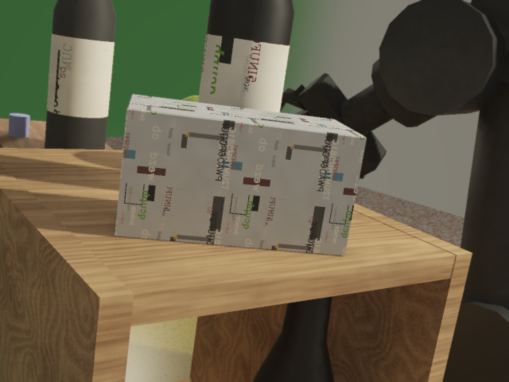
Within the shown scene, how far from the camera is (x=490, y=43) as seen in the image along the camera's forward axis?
565mm

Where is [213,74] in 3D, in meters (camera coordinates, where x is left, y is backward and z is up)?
(0.028, -0.448, 0.081)

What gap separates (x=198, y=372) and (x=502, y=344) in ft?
1.031

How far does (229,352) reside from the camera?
2.119 ft

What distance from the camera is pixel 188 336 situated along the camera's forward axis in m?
0.842

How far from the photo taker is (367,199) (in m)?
4.972

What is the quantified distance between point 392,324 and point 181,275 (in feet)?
0.679

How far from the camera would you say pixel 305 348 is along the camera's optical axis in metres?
0.434

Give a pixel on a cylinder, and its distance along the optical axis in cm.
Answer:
(18, 125), 69.2 cm

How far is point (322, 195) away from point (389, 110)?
31.6 cm

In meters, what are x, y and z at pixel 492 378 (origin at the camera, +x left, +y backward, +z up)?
(-0.239, -0.647, -0.188)

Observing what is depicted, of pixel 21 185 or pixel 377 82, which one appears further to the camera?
pixel 377 82

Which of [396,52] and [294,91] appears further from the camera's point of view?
[294,91]

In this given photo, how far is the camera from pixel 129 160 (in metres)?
0.350

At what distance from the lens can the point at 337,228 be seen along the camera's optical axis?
0.378m

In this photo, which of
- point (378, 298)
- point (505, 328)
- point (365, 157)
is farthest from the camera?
point (365, 157)

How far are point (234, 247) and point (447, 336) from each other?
17.1 centimetres

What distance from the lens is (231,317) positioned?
2.103ft
